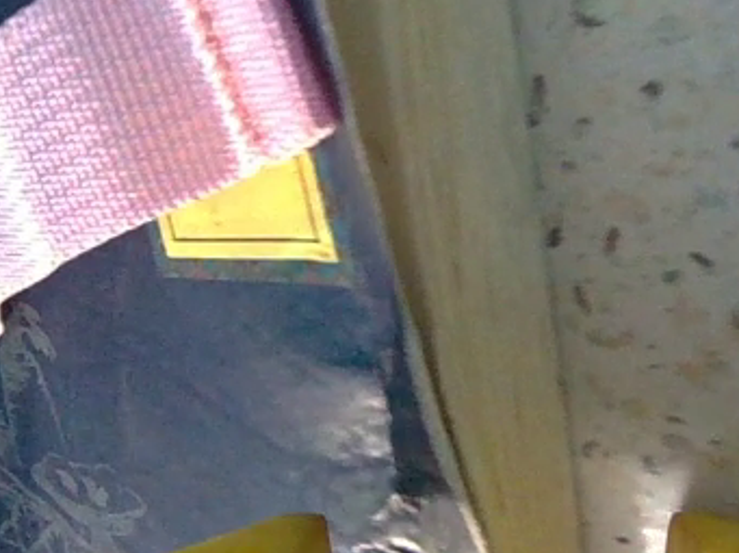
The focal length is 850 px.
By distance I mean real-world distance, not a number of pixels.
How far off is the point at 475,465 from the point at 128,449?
0.193ft

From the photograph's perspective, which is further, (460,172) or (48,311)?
(48,311)

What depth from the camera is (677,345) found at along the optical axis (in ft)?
0.276

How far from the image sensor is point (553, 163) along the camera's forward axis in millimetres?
87

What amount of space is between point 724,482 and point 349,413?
0.138 feet

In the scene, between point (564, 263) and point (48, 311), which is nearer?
point (564, 263)

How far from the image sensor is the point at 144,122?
0.087 metres

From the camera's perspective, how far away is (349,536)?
10.7 centimetres

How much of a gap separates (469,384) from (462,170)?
22mm

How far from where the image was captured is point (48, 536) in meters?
0.147

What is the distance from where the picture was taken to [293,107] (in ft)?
0.266

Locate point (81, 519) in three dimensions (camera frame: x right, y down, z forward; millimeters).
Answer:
(-44, 38, 140)

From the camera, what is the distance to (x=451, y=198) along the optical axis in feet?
0.274

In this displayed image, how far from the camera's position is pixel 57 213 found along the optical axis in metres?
0.094

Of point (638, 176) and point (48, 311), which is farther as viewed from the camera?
point (48, 311)

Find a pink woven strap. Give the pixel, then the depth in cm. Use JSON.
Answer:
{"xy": [70, 126], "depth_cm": 9.0}

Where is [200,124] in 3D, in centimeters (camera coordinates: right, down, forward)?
(-1.6, -1.5, 8.6)
